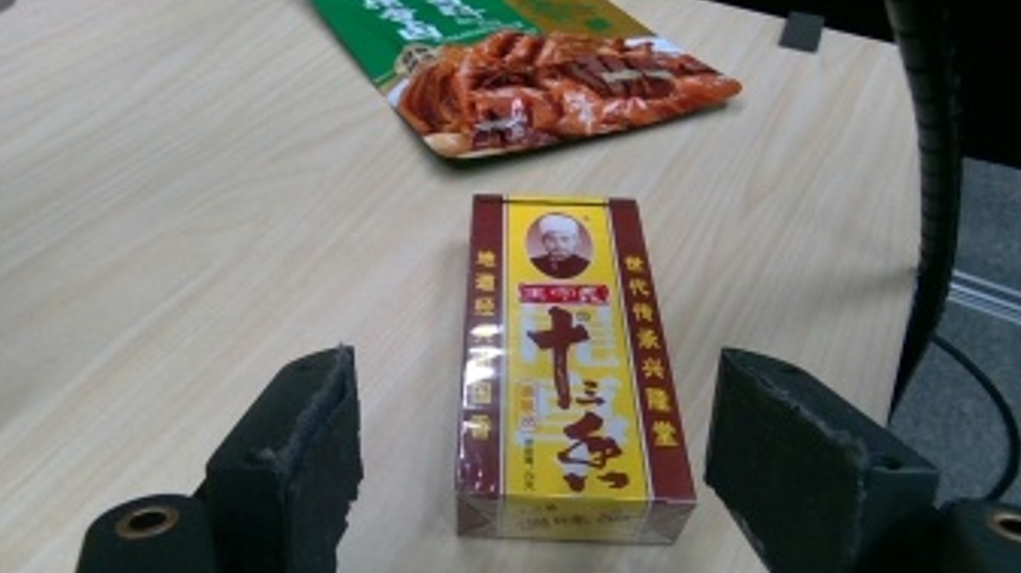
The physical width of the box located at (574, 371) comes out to 2 in.
